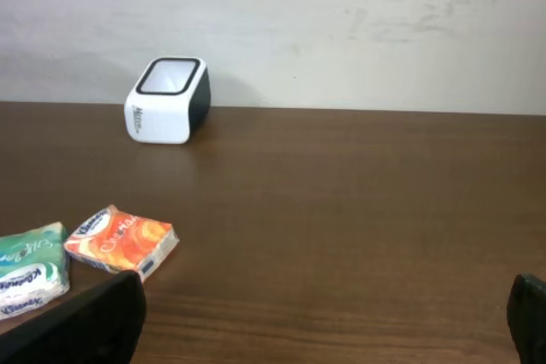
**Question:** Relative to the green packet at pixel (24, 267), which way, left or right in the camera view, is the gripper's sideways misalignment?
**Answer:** right

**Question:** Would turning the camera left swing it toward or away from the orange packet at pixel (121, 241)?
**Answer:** toward

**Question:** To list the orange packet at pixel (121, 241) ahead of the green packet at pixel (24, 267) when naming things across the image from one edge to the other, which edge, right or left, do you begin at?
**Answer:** right

